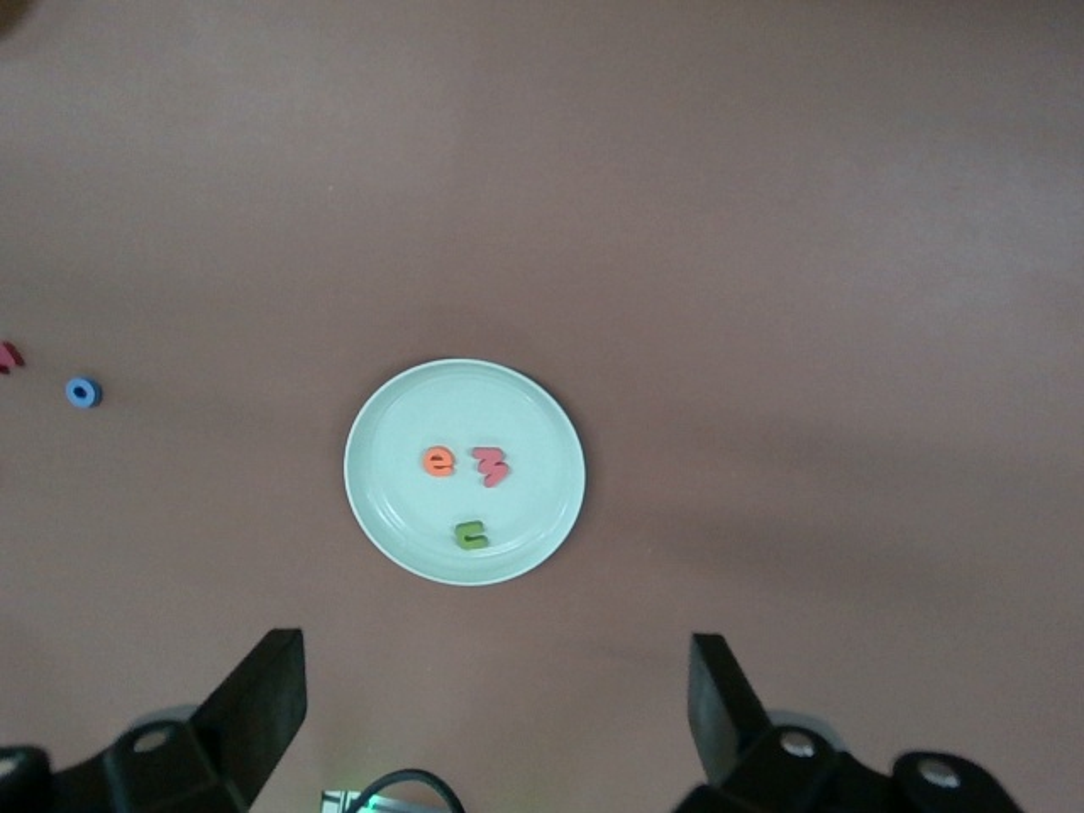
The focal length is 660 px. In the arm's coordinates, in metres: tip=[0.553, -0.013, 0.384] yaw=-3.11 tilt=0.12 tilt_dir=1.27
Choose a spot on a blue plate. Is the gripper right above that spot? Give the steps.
Blue plate: at (419, 512)
Spot straight below the gripper: (547, 373)
Gap right in the image ≈ -0.114 m
Gap up in the image ≈ -0.121 m
Image right, in the arm's axes = (cos(yaw), sin(yaw)) = (cos(-3.11), sin(-3.11)) = (-1.000, -0.032)
Image up, in the arm's axes = (-sin(yaw), cos(yaw)) = (0.032, -1.000)
Move = gap right × image right + gap up × image up = -0.114 × (-1.000, -0.032) + (-0.121) × (0.032, -1.000) = (0.110, 0.125) m
Target = tip + move = (0.553, -0.013) + (0.110, 0.125) = (0.663, 0.112) m
Length of the move = √(0.110² + 0.125²) = 0.167 m
Lined up (within 0.02 m)? 0.167 ≥ 0.02, so no
